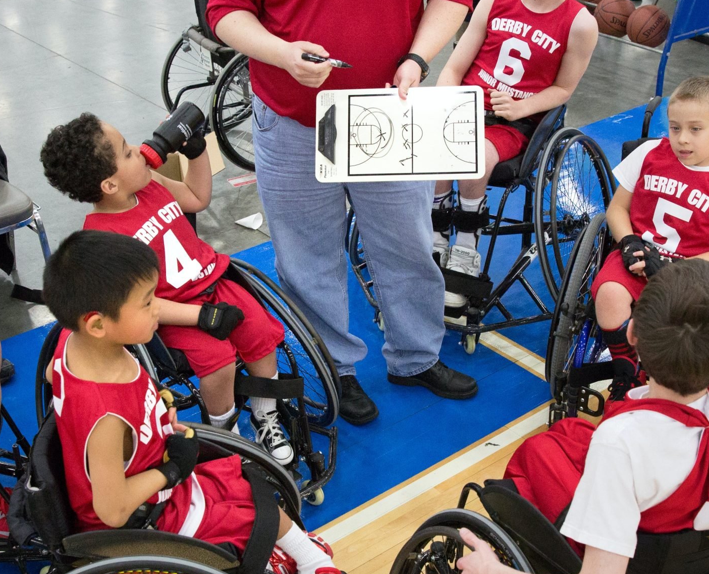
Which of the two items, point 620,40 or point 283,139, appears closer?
point 283,139

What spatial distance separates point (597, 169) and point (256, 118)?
1.24 metres

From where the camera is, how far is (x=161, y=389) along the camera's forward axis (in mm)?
1940

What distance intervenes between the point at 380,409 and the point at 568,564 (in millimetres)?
1383

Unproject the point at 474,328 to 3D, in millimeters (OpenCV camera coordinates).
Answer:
(392, 140, 3209)

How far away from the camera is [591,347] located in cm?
284

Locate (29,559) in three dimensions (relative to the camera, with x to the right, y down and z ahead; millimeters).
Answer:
(-754, 633, 2107)

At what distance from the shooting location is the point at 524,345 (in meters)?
3.34

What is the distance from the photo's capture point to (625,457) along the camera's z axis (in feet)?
5.09

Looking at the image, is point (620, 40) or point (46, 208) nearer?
point (46, 208)

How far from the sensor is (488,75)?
130 inches

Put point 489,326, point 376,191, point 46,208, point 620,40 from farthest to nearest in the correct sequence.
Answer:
point 620,40
point 46,208
point 489,326
point 376,191

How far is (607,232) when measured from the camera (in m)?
2.79

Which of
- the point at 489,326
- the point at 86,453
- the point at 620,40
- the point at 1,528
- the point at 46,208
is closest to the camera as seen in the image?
the point at 86,453

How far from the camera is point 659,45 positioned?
17.8 ft

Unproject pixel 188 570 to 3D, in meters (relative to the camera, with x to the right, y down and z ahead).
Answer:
(-0.28, 0.49, 1.59)

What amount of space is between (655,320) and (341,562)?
116cm

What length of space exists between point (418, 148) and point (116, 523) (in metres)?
1.30

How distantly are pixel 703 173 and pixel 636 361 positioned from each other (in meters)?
0.55

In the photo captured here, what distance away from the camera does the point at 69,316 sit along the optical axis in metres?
1.65

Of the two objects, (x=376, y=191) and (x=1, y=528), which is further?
(x=376, y=191)

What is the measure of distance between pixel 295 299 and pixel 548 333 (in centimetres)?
85

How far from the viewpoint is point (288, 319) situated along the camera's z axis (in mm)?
2409
